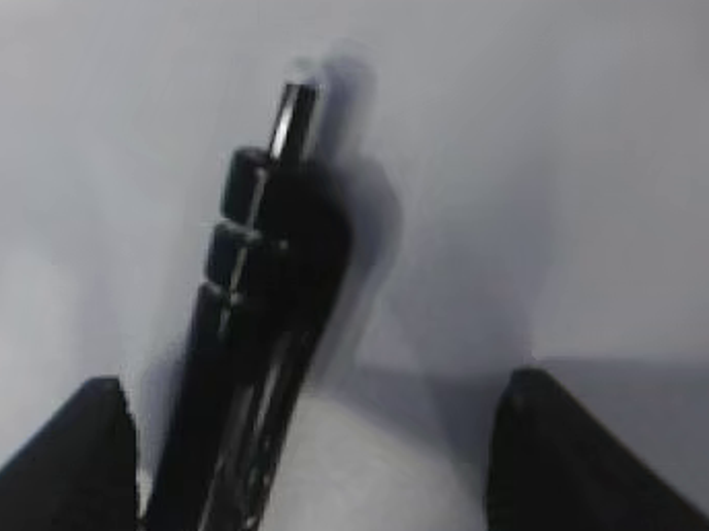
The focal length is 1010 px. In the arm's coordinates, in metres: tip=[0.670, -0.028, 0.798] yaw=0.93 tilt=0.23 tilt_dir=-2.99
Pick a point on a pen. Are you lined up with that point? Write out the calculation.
Pen: at (281, 243)
Where the gripper would land: (309, 404)
Gap right in the image ≈ -0.003 m
Gap up in the image ≈ 0.020 m
Image right, in the arm's axes = (cos(yaw), sin(yaw)) = (cos(0.93), sin(0.93)) = (0.598, 0.802)
Image up, in the arm's axes = (-sin(yaw), cos(yaw)) = (-0.802, 0.598)
Move = gap right · image right + gap up · image up = -0.003 · (0.598, 0.802) + 0.020 · (-0.802, 0.598) = (-0.018, 0.010) m
New position = tip + move = (0.670, -0.028) + (-0.018, 0.010) = (0.652, -0.018) m
Distance to move = √((-0.018)² + 0.010²) = 0.021 m
Lined up (within 0.02 m)? 0.021 ≥ 0.02, so no
